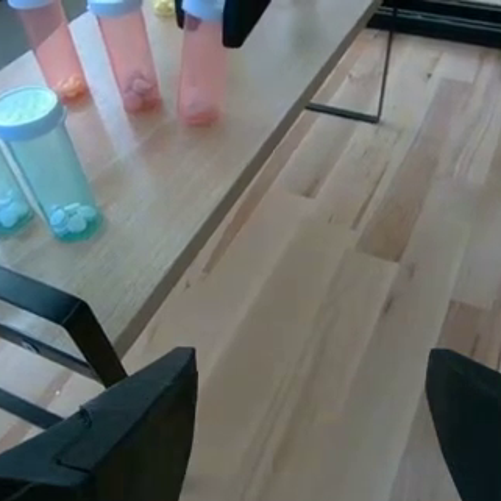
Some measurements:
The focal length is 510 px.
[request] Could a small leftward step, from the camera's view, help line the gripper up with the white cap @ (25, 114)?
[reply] Yes
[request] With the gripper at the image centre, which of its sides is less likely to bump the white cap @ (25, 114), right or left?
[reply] Right
